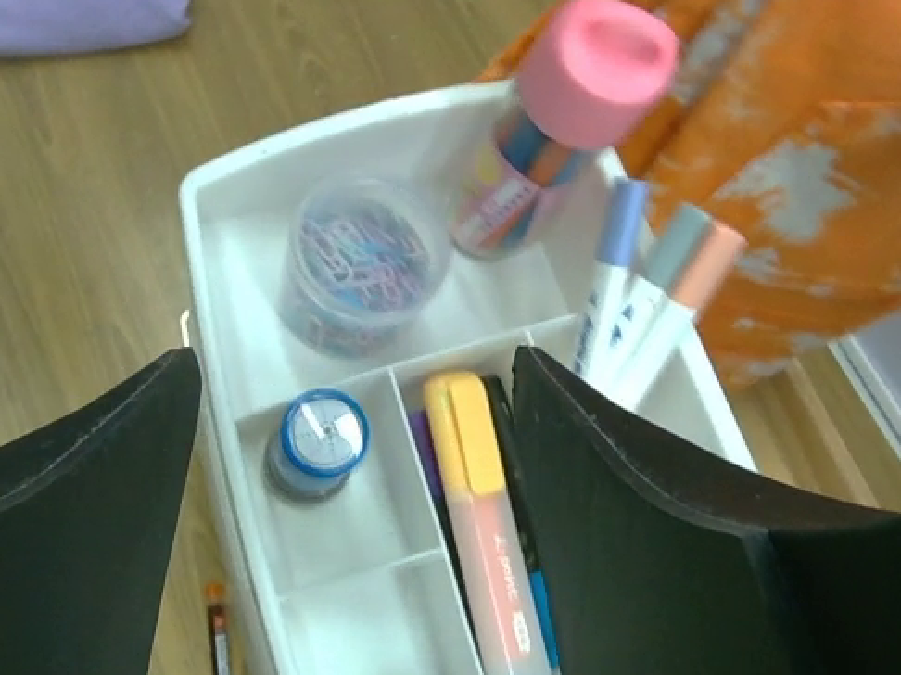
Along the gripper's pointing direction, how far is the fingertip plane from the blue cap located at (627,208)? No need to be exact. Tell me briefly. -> 95 millimetres more.
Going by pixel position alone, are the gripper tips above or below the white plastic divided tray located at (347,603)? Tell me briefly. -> In the 2D image, the gripper tips are above the white plastic divided tray located at (347,603).
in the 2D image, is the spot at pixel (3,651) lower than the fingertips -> Yes.
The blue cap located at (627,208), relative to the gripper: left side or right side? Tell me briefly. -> Right, no doubt.
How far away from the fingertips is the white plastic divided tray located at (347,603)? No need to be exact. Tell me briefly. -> Around 150 millimetres to the white plastic divided tray located at (347,603).
